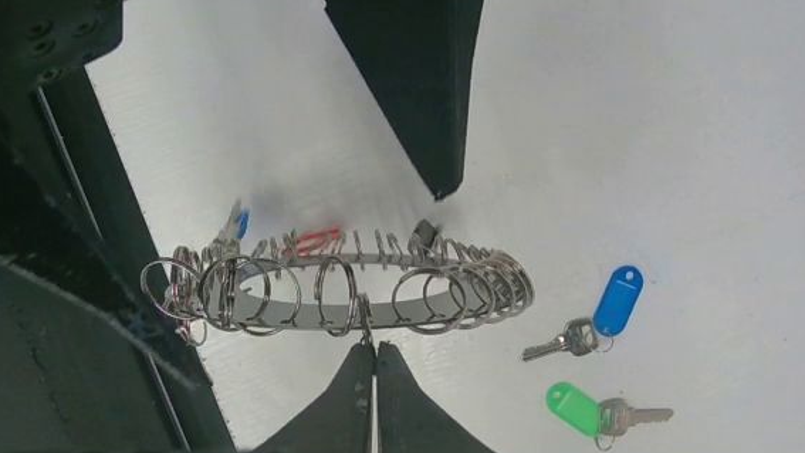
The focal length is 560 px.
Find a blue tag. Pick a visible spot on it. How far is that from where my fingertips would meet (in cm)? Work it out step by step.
Where the fingertips would meet: pixel (374, 356), depth ≈ 14.9 cm
Blue tag: pixel (625, 284), depth ≈ 36.2 cm
Forward = object depth − fingertip depth = 36.2 − 14.9 = 21.3 cm
Right of the fingertips ≈ 16.3 cm
Down from the fingertips ≈ -2.2 cm
Total distance = √(forward² + right² + down²) = √(21.3² + 16.3² + (-2.2)²) = 26.9 cm
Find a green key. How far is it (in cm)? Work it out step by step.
Location: (568, 404)
Opposite edges: (548, 389), (600, 425)
Size in pixels = √((600 − 548)² + (425 − 389)²) = 63 px
Actual size ≈ 4.4 cm
Distance from the camera = focal length × actual size ÷ size in pixels = 560 × 4.4 ÷ 63 = 39.1 cm
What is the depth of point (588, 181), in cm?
35.4
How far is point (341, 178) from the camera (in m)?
0.35
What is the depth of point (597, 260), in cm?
36.2
